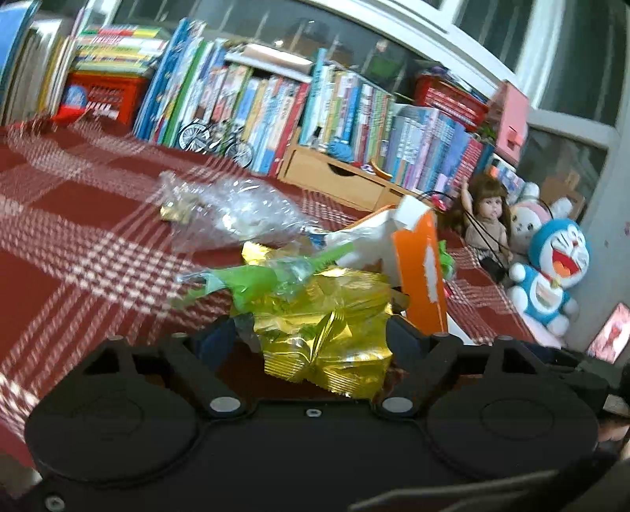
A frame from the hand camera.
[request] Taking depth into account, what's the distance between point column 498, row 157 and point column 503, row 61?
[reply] 16.3 in
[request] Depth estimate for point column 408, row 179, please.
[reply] 27.9 in
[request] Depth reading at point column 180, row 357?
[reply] 3.1 in
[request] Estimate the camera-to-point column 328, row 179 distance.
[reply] 26.1 in
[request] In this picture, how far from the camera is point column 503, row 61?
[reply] 27.8 in
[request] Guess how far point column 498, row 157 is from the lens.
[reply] 27.2 in
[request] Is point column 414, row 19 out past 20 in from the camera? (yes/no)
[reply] Yes
